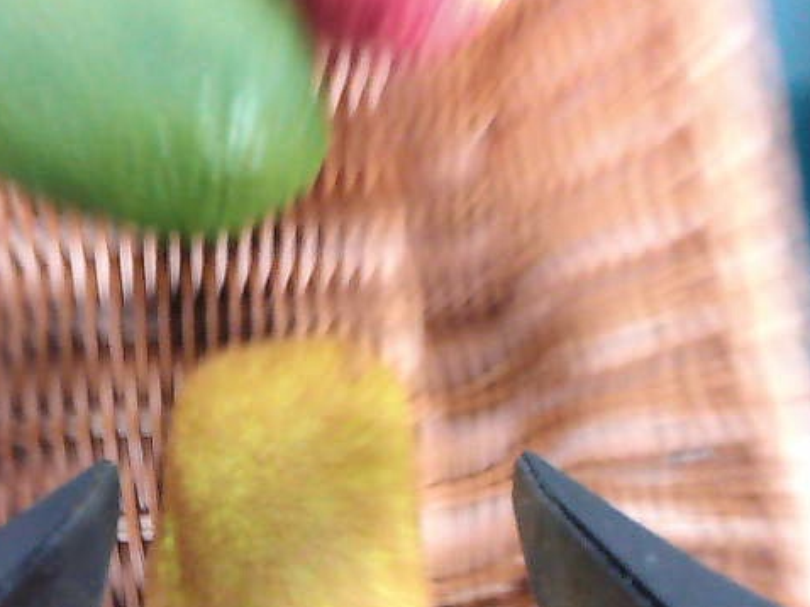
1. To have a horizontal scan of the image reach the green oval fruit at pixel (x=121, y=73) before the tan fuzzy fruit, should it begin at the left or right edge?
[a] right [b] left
b
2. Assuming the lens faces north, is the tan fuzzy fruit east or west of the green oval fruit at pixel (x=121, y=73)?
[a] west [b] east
b
